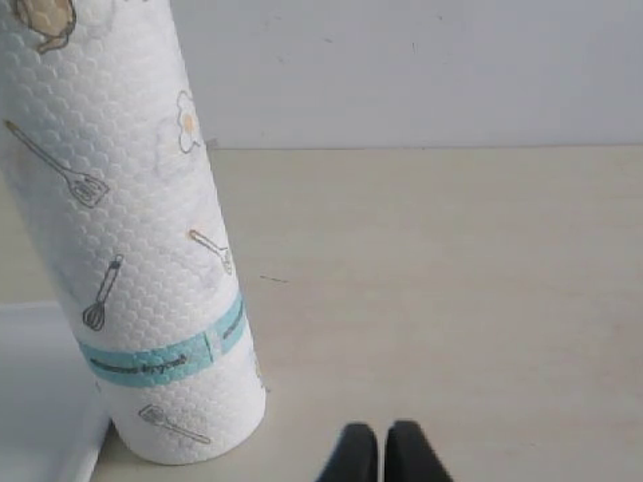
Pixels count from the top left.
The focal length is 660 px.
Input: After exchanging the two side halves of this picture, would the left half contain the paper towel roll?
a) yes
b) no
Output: b
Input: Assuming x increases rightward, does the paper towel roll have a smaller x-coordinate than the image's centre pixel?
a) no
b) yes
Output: b
